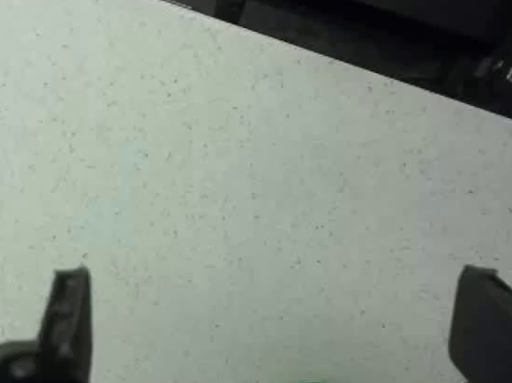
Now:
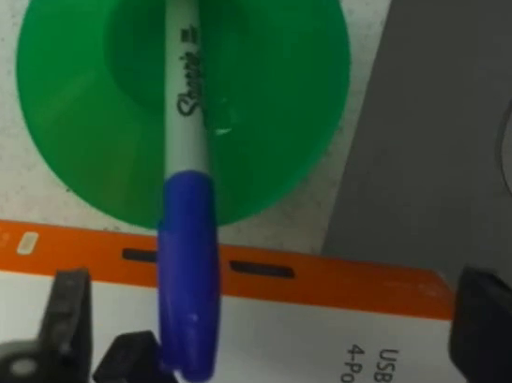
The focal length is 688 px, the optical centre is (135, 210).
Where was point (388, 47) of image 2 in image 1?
out of view
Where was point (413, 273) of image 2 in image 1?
out of view
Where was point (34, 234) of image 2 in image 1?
out of view
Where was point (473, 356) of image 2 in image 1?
on the gripper
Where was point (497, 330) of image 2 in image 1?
on the gripper
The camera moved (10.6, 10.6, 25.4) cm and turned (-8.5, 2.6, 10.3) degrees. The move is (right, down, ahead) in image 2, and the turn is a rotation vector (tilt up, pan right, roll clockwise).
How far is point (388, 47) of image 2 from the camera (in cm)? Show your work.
Same point in image 1: out of view, so can't triangulate
Estimated depth ≈ 23.5 cm
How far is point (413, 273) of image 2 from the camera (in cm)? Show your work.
Same point in image 1: out of view, so can't triangulate
Estimated depth ≈ 25.9 cm
